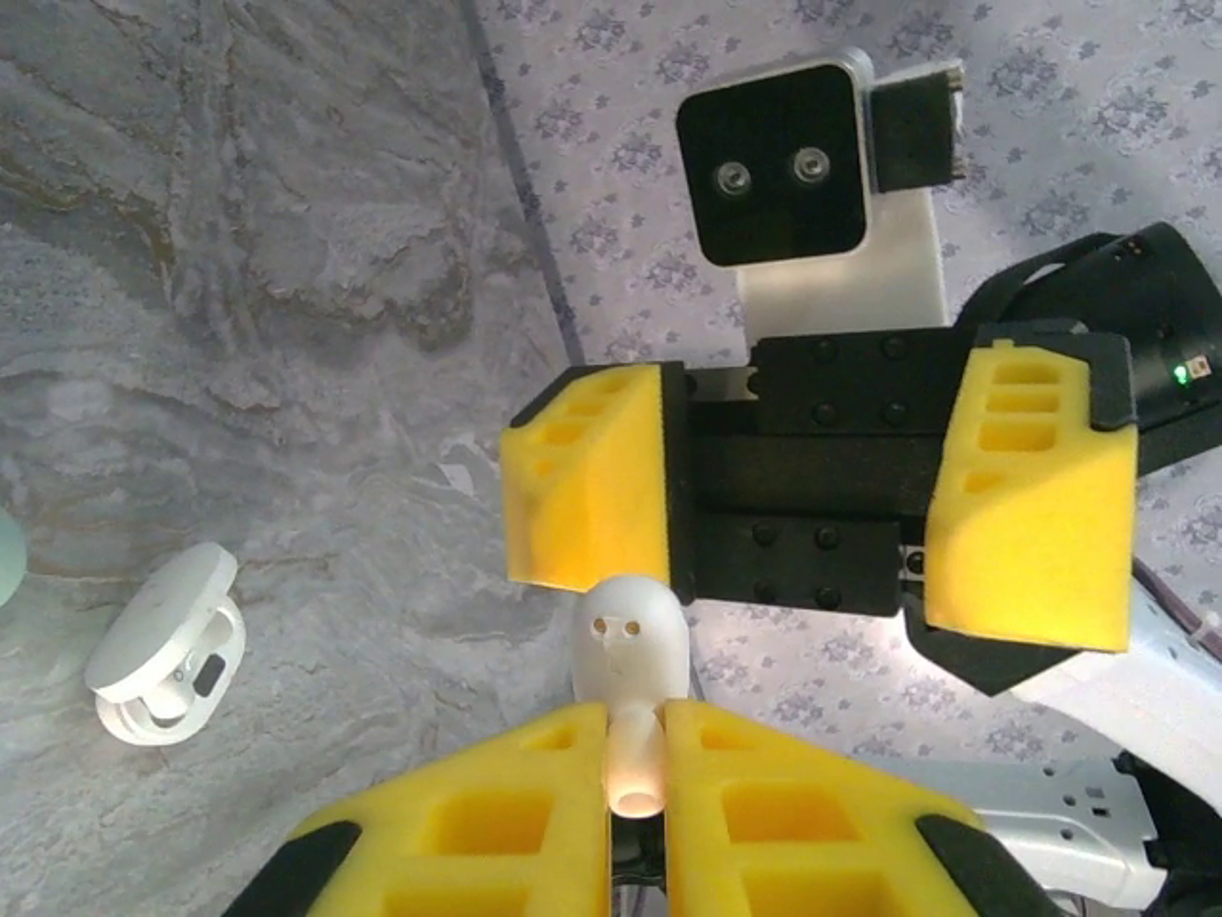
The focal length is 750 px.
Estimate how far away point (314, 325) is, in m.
0.397
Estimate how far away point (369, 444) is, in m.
0.415
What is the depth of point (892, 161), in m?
0.163
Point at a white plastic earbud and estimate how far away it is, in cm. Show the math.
Pixel: (631, 640)
Opposite edges: (630, 577), (630, 816)
Span in pixels = 816 - 577 = 239 px
True span ≈ 2.8 cm
Depth = focal length × true span / span in pixels = 750 × 2.8 / 239 = 8.8 cm
